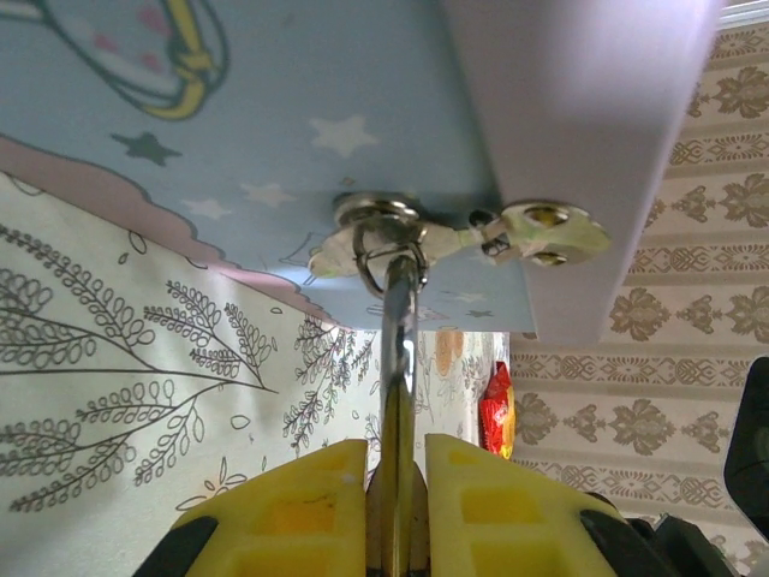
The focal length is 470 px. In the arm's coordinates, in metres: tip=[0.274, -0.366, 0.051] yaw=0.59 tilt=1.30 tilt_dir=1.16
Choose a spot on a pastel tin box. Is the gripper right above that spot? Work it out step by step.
Pastel tin box: at (240, 108)
Going straight down, the gripper lands at: (252, 449)
Error right in the picture ≈ -0.057 m
Error up in the picture ≈ 0.046 m
Picture right, in the arm's axes = (cos(yaw), sin(yaw)) = (cos(0.59), sin(0.59)) = (0.831, 0.556)
Picture up, in the arm's axes = (-sin(yaw), cos(yaw)) = (-0.556, 0.831)
Move = error right × picture right + error up × picture up = -0.057 × (0.831, 0.556) + 0.046 × (-0.556, 0.831) = (-0.073, 0.007) m
Goal = tip + move = (0.274, -0.366) + (-0.073, 0.007) = (0.201, -0.359) m
Length of the move = √((-0.073)² + 0.007²) = 0.073 m
Lined up (within 0.02 m)? 0.073 ≥ 0.02, so no
